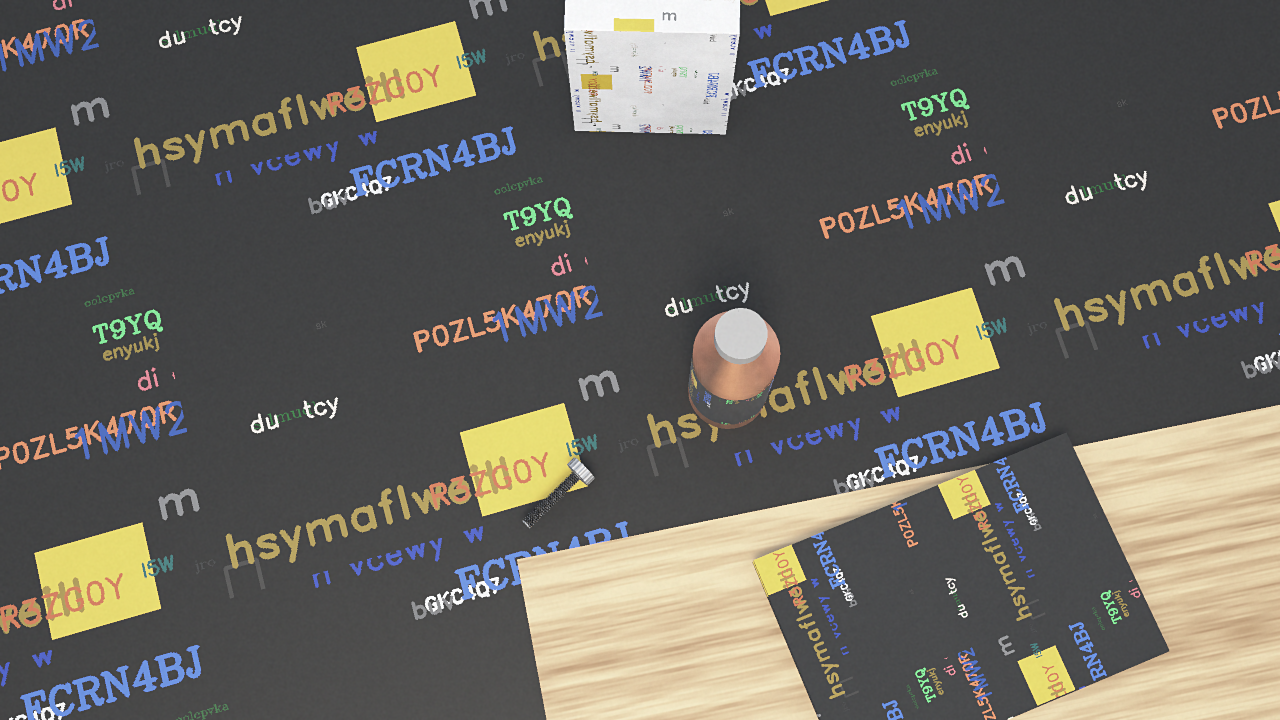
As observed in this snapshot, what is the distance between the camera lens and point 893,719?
1.014 metres

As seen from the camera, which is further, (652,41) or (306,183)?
(306,183)

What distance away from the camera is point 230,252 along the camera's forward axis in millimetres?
1097

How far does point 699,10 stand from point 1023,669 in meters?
0.453

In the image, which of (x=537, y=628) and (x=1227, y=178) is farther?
(x=1227, y=178)

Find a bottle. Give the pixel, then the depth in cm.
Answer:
[732,368], 94.7 cm

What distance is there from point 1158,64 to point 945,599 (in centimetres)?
40.4

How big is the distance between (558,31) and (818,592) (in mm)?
424

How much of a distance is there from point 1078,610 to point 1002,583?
5.0cm

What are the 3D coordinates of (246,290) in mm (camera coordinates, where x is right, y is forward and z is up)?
(-263, 1091, 46)

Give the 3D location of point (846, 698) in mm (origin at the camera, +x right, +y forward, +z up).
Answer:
(129, 1017, -211)

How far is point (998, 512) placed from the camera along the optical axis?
3.426ft

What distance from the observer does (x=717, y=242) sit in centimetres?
109.9

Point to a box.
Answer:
(651, 64)

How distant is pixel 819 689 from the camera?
101.8cm

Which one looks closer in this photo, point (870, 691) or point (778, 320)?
point (870, 691)

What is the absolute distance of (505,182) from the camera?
1109 mm

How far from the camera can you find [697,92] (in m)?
1.046

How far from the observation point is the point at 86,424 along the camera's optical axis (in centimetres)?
107.0
